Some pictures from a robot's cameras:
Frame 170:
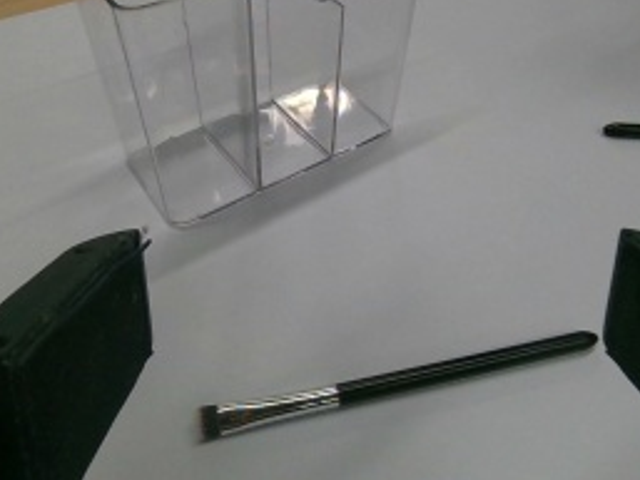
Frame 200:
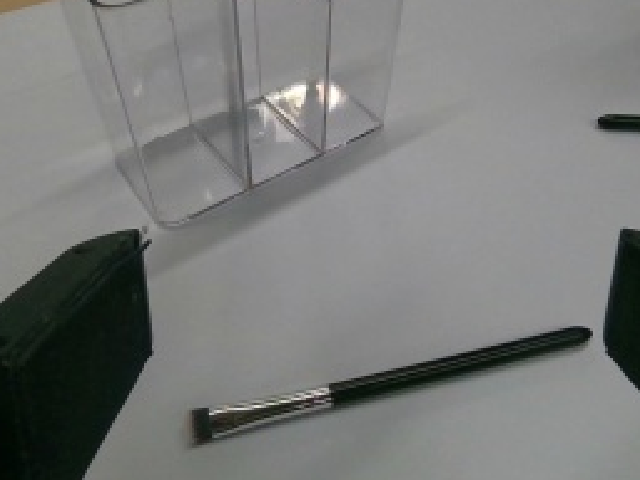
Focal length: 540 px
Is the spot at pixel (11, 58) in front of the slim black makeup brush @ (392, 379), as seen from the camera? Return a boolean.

false

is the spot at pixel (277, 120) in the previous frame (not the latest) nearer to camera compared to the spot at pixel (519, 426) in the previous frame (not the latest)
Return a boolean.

false

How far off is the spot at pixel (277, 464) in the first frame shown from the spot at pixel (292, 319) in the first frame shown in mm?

53 mm

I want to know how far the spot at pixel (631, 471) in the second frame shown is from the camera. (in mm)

175 mm

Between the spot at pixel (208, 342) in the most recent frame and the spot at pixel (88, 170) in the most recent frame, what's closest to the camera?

the spot at pixel (208, 342) in the most recent frame

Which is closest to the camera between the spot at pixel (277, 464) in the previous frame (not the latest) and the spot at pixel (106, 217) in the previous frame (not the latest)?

the spot at pixel (277, 464) in the previous frame (not the latest)

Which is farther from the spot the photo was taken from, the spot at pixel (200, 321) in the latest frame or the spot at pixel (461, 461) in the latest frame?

the spot at pixel (200, 321) in the latest frame

